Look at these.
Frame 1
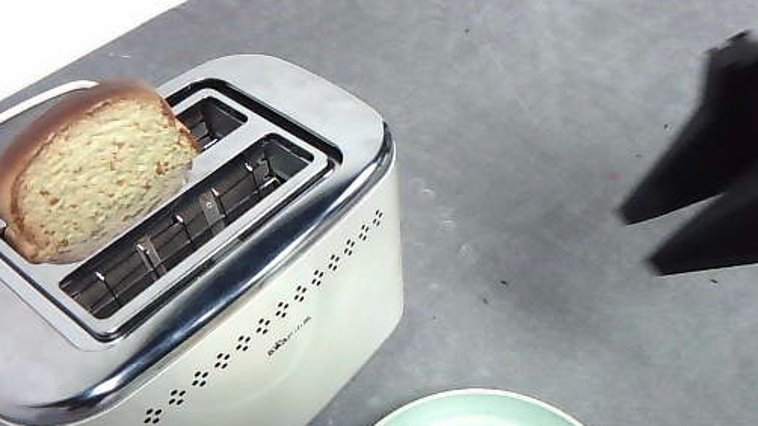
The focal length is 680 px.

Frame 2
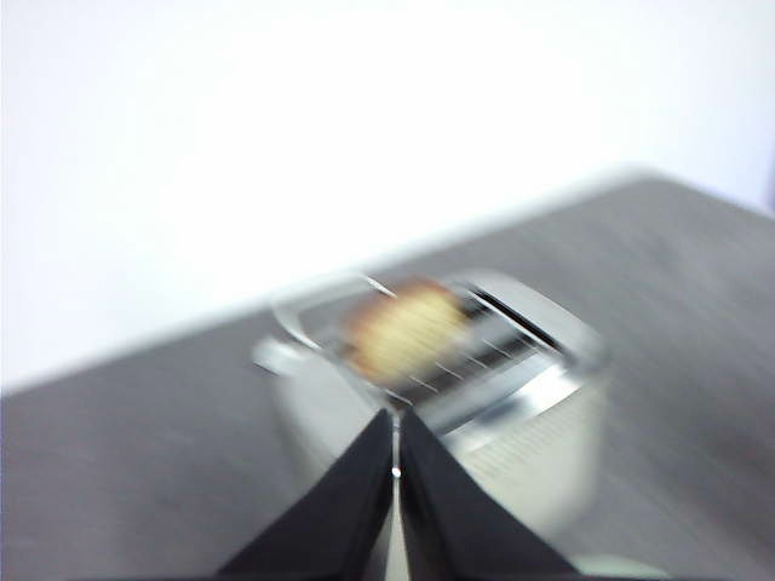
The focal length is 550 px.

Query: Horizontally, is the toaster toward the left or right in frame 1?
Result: Left
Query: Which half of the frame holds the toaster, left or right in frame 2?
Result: Right
